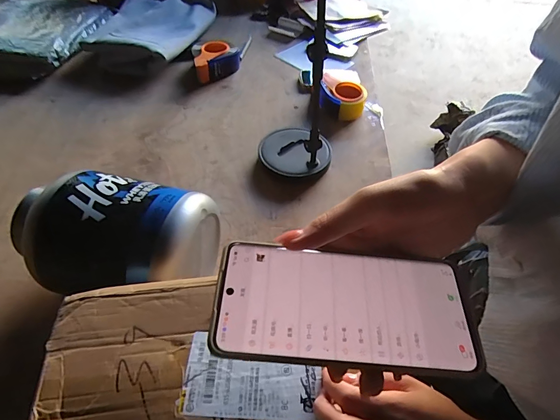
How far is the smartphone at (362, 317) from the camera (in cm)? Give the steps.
Edges: (213, 307), (476, 329)
Physical span across the line of sight ≈ 16.4 cm
Span in pixels = √((476 - 213)² + (329 - 307)²) = 264 px
Focal length ≈ 360 px
Distance = focal length · physical span / span in pixels = 360 · 16.4 / 264 = 22.4 cm
